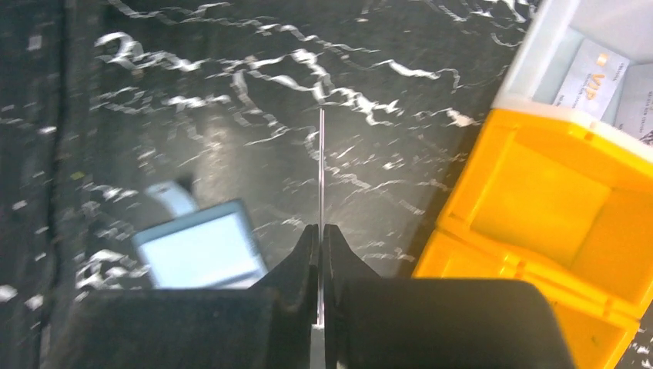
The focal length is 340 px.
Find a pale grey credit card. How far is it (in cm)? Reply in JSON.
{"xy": [633, 122], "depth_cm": 32.3}
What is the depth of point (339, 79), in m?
0.32
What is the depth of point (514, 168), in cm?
33.5
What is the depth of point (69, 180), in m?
0.32
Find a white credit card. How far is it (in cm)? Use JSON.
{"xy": [594, 74], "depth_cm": 32.7}
